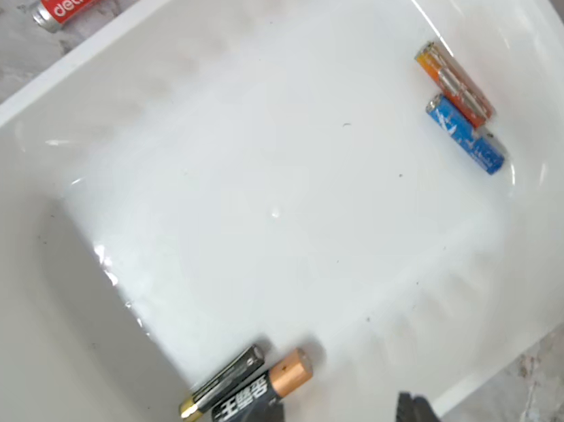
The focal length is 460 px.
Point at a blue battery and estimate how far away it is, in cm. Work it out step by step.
Location: (476, 142)
Endpoints: (432, 99), (501, 167)
Size in the image = √((501 - 432)² + (167 - 99)²) = 97 px
Real size ≈ 4.3 cm
Distance from the camera = focal length × real size / size in the image = 460 × 4.3 / 97 = 20.4 cm
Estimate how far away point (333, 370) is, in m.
0.220
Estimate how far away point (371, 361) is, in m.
0.212
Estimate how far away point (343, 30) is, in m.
0.215
